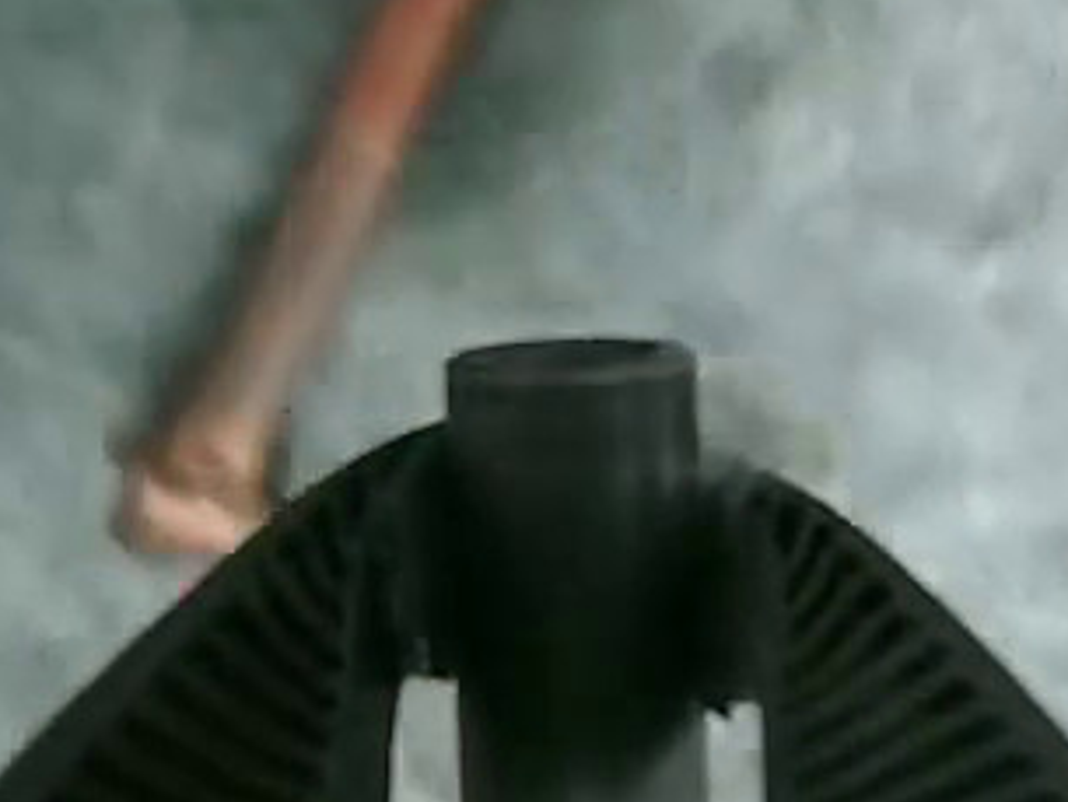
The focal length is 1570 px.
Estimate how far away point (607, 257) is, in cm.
17.5
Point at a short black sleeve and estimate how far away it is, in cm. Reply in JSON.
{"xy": [569, 593], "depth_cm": 10.7}
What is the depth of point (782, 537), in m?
0.111
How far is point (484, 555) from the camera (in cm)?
10.9
